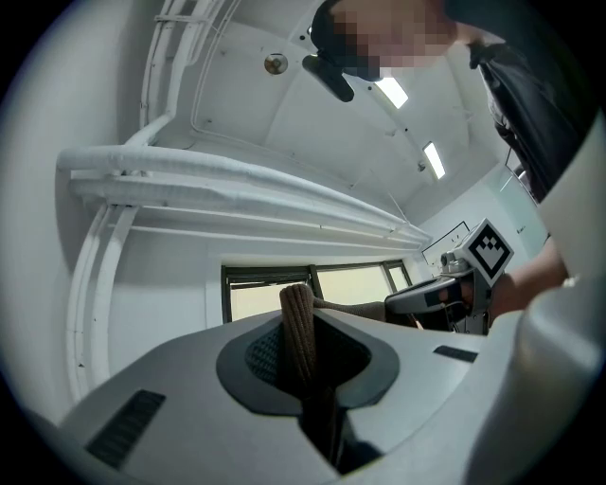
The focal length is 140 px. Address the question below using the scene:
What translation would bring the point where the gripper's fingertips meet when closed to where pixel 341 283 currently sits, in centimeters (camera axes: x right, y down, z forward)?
(48.9, 49.1, 166.5)

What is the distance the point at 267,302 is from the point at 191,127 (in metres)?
2.038

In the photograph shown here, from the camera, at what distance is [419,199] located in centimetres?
327.5

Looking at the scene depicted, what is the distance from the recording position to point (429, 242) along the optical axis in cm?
303.9

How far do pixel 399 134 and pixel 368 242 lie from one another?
1836 mm

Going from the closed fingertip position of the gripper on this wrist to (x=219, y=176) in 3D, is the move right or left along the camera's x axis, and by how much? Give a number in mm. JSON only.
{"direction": "left", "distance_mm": 426}

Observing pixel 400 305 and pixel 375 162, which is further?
pixel 375 162

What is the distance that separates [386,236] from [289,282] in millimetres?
1571

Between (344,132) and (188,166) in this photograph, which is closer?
(188,166)

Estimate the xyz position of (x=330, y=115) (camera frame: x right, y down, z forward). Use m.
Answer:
(0.375, -1.698, 1.530)

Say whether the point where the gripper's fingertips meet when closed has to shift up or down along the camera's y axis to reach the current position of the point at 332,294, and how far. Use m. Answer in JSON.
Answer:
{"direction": "down", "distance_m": 0.574}

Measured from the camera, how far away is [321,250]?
1431 mm

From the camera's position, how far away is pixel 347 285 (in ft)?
5.960

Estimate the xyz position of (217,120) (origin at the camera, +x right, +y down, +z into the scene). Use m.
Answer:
(-1.019, -1.443, 1.248)

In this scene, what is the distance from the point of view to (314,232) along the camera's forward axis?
146.8cm

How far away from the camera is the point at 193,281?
74.9cm

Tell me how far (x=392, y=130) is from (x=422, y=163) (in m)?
1.014

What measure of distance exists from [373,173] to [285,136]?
1803mm

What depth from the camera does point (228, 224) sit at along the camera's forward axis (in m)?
1.057

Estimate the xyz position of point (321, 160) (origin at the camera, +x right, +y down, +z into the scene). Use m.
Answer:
(0.296, -1.298, 2.097)

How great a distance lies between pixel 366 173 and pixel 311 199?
2.189 metres

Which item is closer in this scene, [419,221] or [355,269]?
[355,269]

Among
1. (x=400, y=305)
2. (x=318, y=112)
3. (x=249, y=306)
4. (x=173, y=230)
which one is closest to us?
(x=400, y=305)

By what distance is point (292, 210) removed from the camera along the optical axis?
1016 mm

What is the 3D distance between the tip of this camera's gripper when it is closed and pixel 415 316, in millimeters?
175

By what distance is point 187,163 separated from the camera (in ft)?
1.672

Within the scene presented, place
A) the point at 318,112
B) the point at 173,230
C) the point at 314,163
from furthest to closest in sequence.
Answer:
1. the point at 314,163
2. the point at 318,112
3. the point at 173,230
